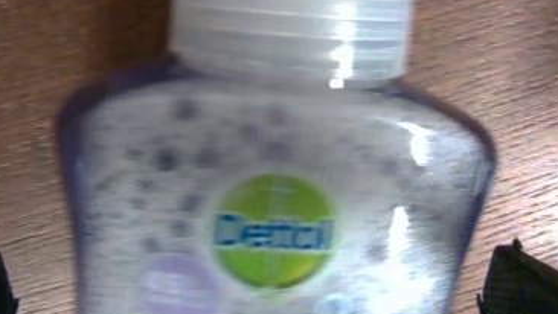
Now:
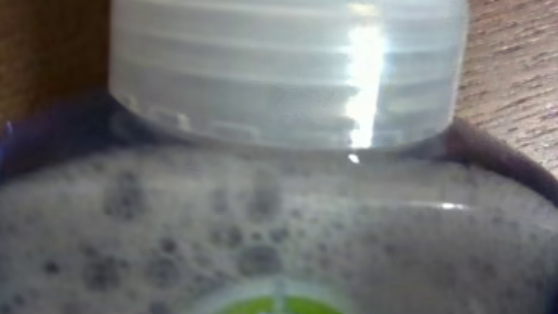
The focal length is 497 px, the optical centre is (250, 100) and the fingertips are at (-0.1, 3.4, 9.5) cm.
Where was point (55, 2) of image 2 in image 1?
[121, 0]
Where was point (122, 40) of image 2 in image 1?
[181, 13]
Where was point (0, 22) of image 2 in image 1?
[81, 14]
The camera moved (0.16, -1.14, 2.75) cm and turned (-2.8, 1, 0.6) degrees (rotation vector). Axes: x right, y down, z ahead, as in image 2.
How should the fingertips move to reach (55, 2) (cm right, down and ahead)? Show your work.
Match in image 1: (121, 0)
Lens distortion: small
Corrected for the turn = (121, 0) rotated by (2.8, -1, -0.6) degrees = (109, -25)
Parallax in x = 109 - 55 = 54 px
Pixels from centre = 109 - 250 = -141 px
Depth = (focal length × move right - pixels from centre × move ahead) / parallax = (497 × 0.16 - (-141) × 2.75) / 54 = (79.52 - (-387.75)) / 54 = 467.27 / 54 = 8.7 cm
Right of the camera = (x - centre x) × depth / focal length = (55 - 250) × 8.7 / 497 = -3.4 cm
Down from the camera = (y - centre y) × depth / focal length = (2 - 100) × 8.7 / 497 = -1.7 cm
Offset = (right, down, depth) - fingertips = (-3.4, -1.7, 8.7) - (-0.1, 3.4, 9.5) = (-3.3, -5.1, -0.8) cm
Between the fingers? no
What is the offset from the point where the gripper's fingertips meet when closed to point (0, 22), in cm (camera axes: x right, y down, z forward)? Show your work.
Match in image 1: (81, 14)
Lens distortion: small
Corrected for the turn = (81, 14) rotated by (2.8, -1, -0.6) degrees = (69, -10)
Parallax in x = 69 - 0 = 69 px
Pixels from centre = 69 - 250 = -181 px
Depth = (focal length × move right - pixels from centre × move ahead) / parallax = (497 × 0.16 - (-181) × 2.75) / 69 = (79.52 - (-497.75)) / 69 = 577.27 / 69 = 8.4 cm
Right of the camera = (x - centre x) × depth / focal length = (0 - 250) × 8.4 / 497 = -4.2 cm
Down from the camera = (y - centre y) × depth / focal length = (22 - 100) × 8.4 / 497 = -1.3 cm
Offset = (right, down, depth) - fingertips = (-4.2, -1.3, 8.4) - (-0.1, 3.4, 9.5) = (-4.1, -4.7, -1.1) cm
Between the fingers? no
